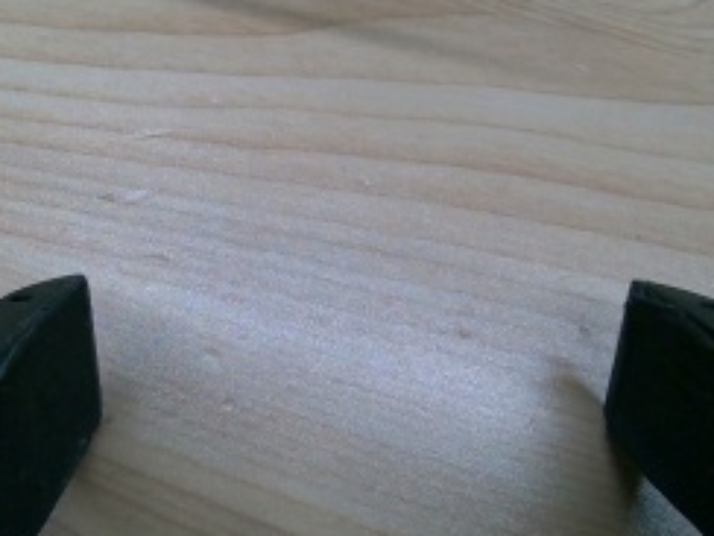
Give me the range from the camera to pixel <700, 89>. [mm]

142 mm or so.

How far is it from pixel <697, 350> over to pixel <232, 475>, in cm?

Straight line: 6.4 cm.

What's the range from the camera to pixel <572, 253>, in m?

I'd estimate 0.119 m.

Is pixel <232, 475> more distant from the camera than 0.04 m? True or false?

true

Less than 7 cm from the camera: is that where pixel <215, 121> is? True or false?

false

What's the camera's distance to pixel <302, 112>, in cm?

Roughly 13.0 cm.

